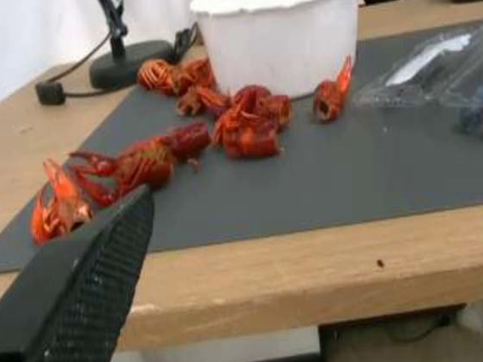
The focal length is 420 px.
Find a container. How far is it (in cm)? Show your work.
Pixel: (280, 33)
Opposite edges: (207, 51), (357, 20)
Apparent span = sqrt((357 - 207)^2 + (51 - 20)^2) = 153 px
Physical span ≈ 18.2 cm
Depth = focal length * physical span / apparent span = 420 * 18.2 / 153 = 50.0 cm
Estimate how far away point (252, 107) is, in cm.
45.7
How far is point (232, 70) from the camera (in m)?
0.495
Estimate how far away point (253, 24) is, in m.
0.454
